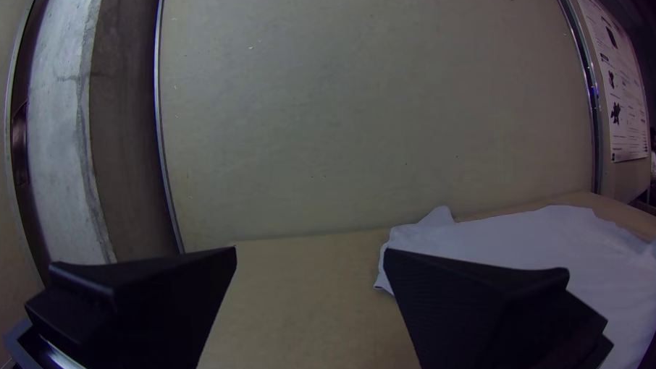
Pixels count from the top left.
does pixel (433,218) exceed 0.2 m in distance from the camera yep
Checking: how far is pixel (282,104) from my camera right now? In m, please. 0.550 m
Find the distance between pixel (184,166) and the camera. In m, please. 0.580 m
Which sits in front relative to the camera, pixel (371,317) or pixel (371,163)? pixel (371,317)
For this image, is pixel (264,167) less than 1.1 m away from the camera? yep
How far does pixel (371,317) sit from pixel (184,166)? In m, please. 0.569 m
